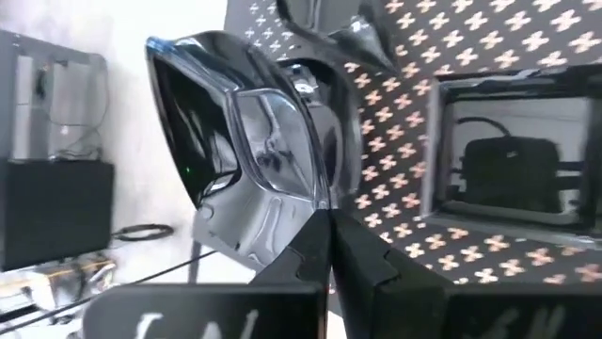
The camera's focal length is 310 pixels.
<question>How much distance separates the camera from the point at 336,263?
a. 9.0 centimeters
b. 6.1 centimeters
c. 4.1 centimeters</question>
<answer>a. 9.0 centimeters</answer>
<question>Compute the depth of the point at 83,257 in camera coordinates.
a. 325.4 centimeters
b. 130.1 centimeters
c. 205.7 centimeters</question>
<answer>c. 205.7 centimeters</answer>
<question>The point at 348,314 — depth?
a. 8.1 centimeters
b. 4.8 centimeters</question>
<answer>a. 8.1 centimeters</answer>
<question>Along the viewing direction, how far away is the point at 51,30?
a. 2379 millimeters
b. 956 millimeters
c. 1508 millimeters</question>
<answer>a. 2379 millimeters</answer>
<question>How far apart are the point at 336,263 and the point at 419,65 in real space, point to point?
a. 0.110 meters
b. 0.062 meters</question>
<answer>a. 0.110 meters</answer>
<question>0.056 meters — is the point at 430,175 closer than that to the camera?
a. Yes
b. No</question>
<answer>b. No</answer>
